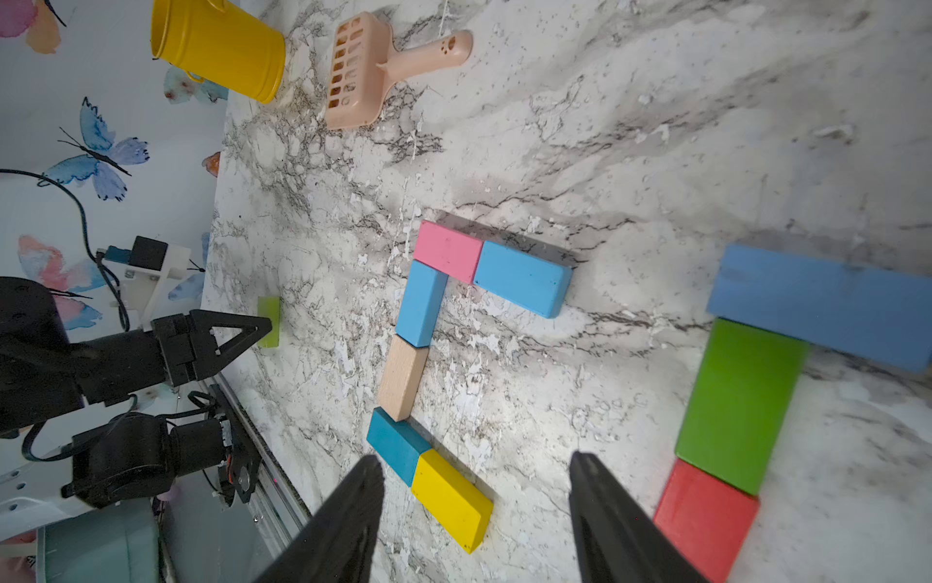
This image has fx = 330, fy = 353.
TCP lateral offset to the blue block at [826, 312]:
5.1 in right
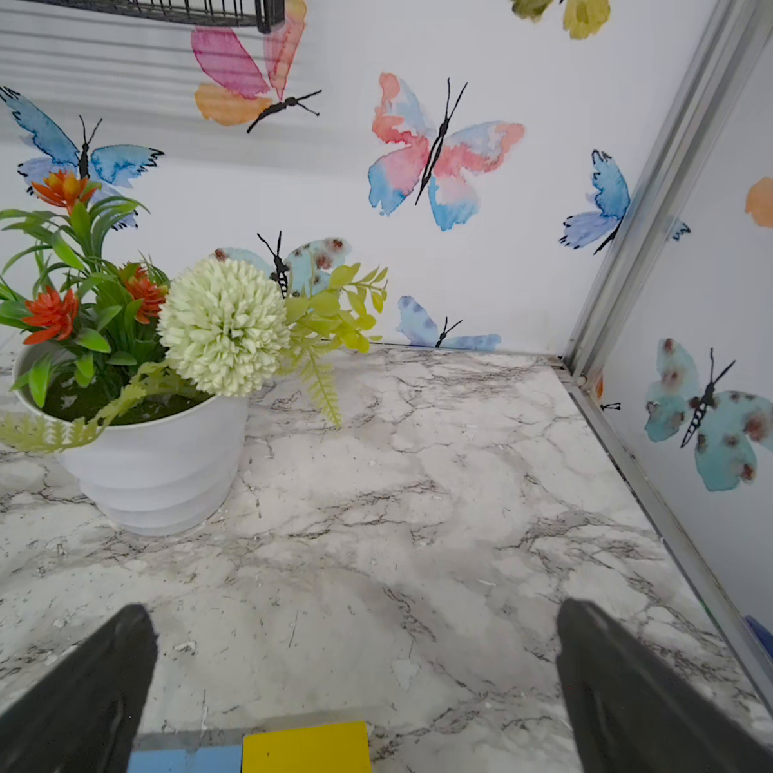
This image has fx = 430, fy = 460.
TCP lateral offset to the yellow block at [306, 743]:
0.8 in left
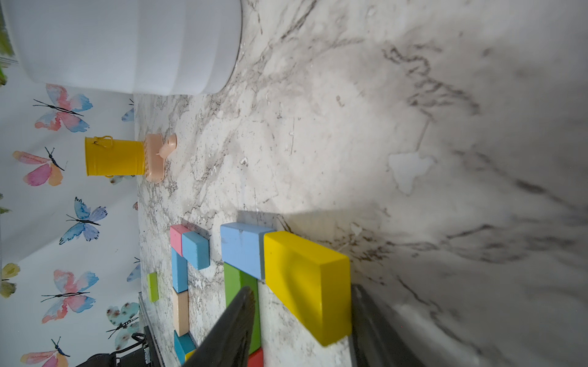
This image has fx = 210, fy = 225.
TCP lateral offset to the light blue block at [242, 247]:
1.6 in left
